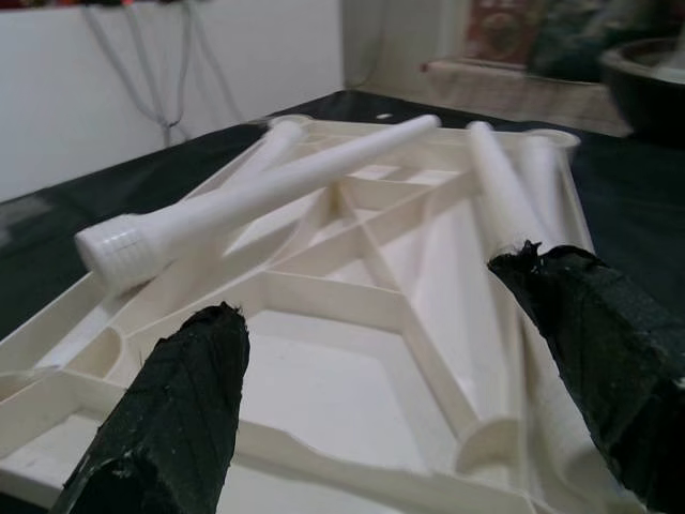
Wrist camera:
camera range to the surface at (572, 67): 88 cm
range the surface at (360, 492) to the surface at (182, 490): 12 cm
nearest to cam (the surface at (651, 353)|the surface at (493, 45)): the surface at (651, 353)
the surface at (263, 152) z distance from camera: 44 cm
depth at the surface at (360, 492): 17 cm
